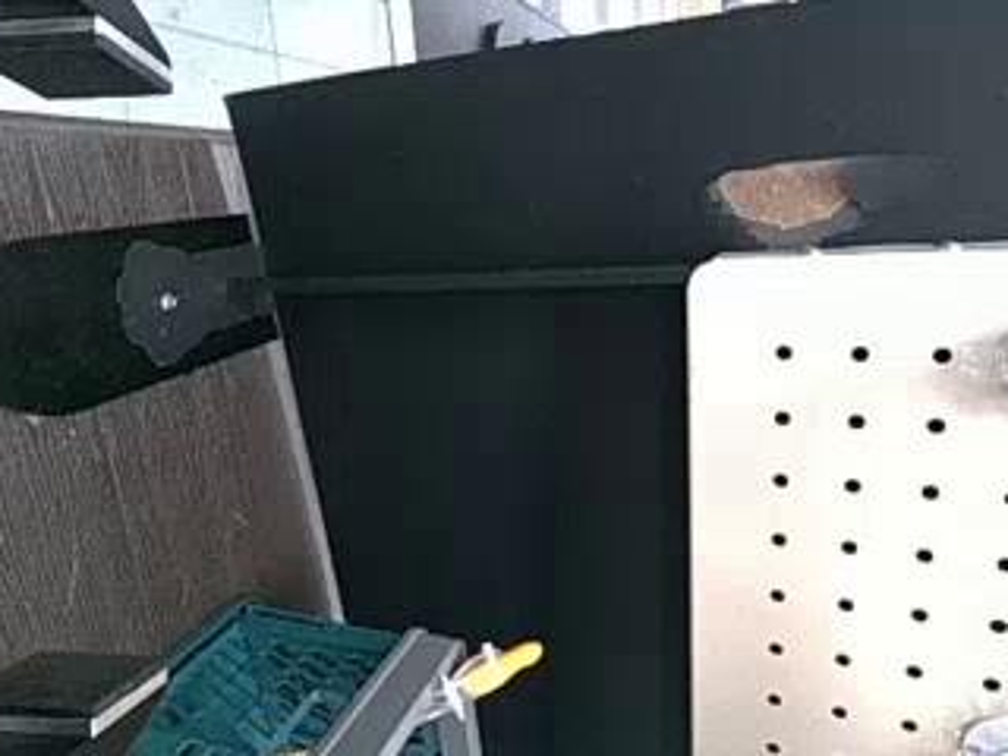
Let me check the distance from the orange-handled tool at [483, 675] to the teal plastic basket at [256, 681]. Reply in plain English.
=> Estimated: 126mm.
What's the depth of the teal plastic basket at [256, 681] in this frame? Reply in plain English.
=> The teal plastic basket at [256, 681] sits about 363mm away.
